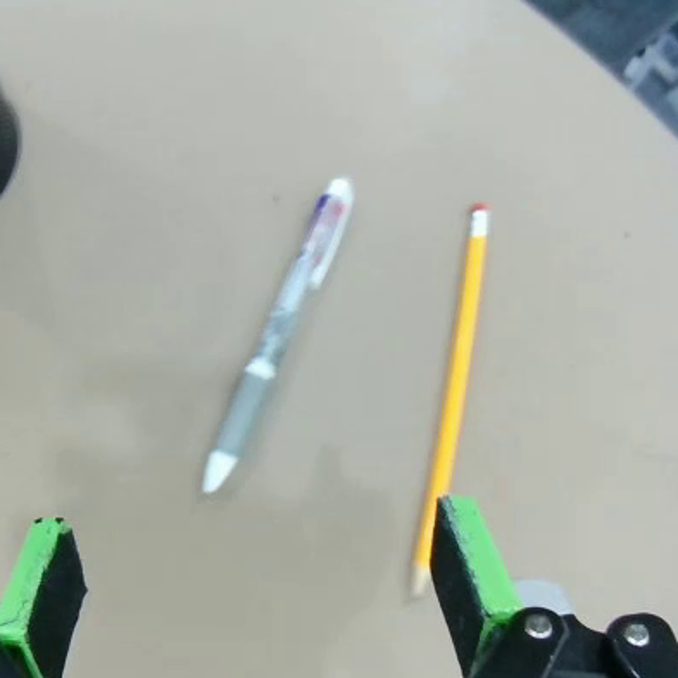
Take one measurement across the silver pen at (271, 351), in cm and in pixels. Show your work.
True size ~ 14.7 cm
Edges: (210, 493), (347, 180)
Size in pixels = sqrt((347 - 210)**2 + (493 - 180)**2) = 342 px
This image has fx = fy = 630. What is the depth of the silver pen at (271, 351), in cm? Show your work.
Distance = focal length * true size / size in pixels = 630 * 14.7 / 342 = 27.1 cm
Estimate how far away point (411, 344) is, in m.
0.268
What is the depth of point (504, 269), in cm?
27.9
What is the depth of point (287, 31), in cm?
27.2
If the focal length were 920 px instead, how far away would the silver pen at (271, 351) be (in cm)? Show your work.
Distance = focal length * true size / size in pixels = 920 * 14.7 / 342 = 39.5 cm
